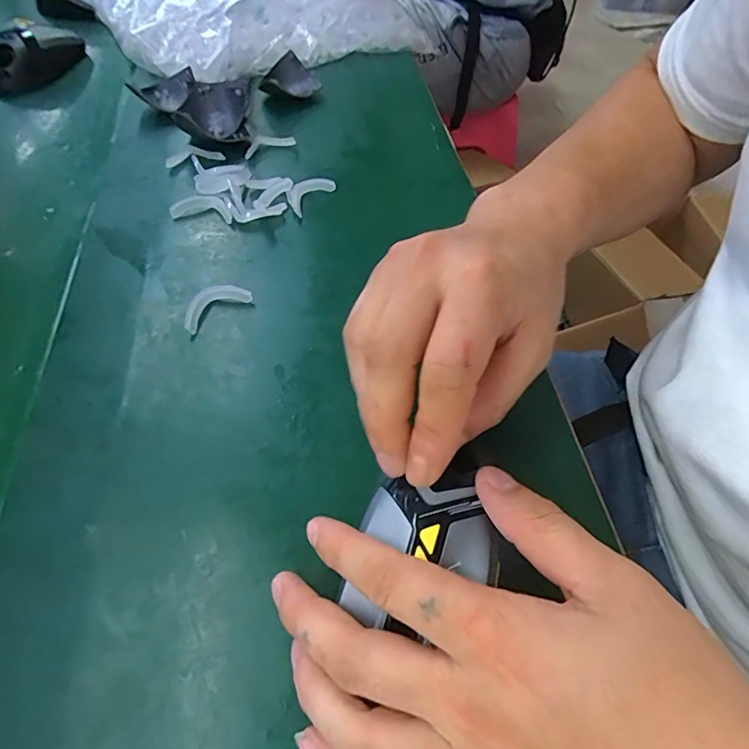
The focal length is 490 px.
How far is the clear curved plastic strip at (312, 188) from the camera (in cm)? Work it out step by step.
Opposite edges: (293, 212), (333, 180)
True span ≈ 4.0 cm
Apparent span = sqrt((333 - 293)^2 + (212 - 180)^2) = 51 px
Distance from the camera = focal length * true span / apparent span = 490 * 4.0 / 51 = 38.4 cm
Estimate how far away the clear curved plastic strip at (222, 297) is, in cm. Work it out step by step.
Opposite edges: (184, 328), (250, 291)
True span ≈ 4.9 cm
Apparent span = sqrt((250 - 184)^2 + (328 - 291)^2) = 76 px
Distance from the camera = focal length * true span / apparent span = 490 * 4.9 / 76 = 31.6 cm
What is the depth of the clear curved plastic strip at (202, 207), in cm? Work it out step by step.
Opposite edges: (169, 208), (232, 214)
True span ≈ 4.8 cm
Apparent span = sqrt((232 - 169)^2 + (214 - 208)^2) = 63 px
Distance from the camera = focal length * true span / apparent span = 490 * 4.8 / 63 = 37.3 cm
